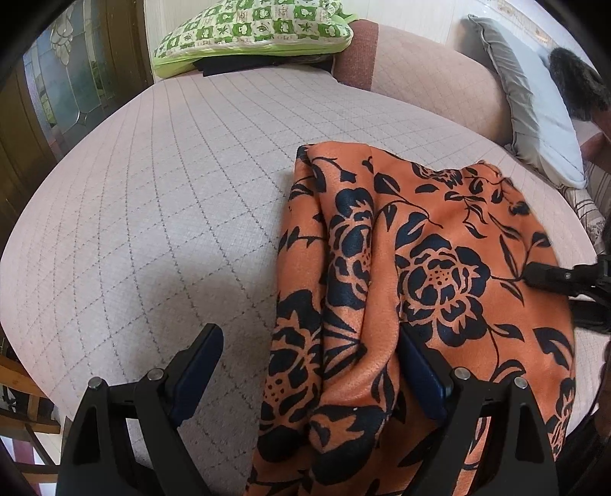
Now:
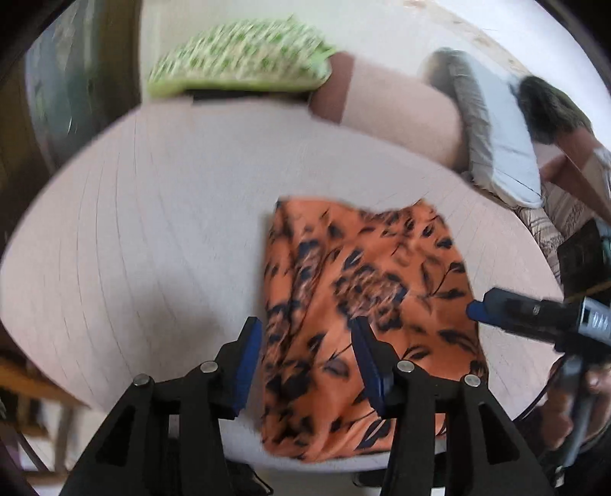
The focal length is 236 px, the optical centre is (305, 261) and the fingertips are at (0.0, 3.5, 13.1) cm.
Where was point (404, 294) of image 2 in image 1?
[487, 277]
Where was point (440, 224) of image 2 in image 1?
[510, 187]
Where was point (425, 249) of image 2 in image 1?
[499, 219]
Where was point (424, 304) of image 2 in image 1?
[513, 291]
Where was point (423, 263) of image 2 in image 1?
[501, 236]
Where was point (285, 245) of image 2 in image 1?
[311, 201]
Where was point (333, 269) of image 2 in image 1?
[388, 239]
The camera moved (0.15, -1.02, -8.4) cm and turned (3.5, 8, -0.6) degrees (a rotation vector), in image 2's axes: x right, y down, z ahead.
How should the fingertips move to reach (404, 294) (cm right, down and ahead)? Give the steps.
In image 1: (487, 277)
Lens distortion: too large to triangulate
Estimated depth ≈ 21.8 cm
Right of the camera ≈ 9.8 cm
Down from the camera ≈ 3.3 cm
Offset = (right, down, depth) − fingertips = (9.8, 3.3, 21.8) − (0.0, 3.5, 13.1) = (9.8, -0.2, 8.7) cm
Would closing now pinch that exact spot? no
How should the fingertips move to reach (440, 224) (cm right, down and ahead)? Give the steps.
In image 1: (510, 187)
Lens distortion: too large to triangulate
Estimated depth ≈ 28.6 cm
Right of the camera ≈ 18.6 cm
Down from the camera ≈ -5.1 cm
Offset = (right, down, depth) − fingertips = (18.6, -5.1, 28.6) − (0.0, 3.5, 13.1) = (18.6, -8.6, 15.5) cm
Would closing now pinch that exact spot? no
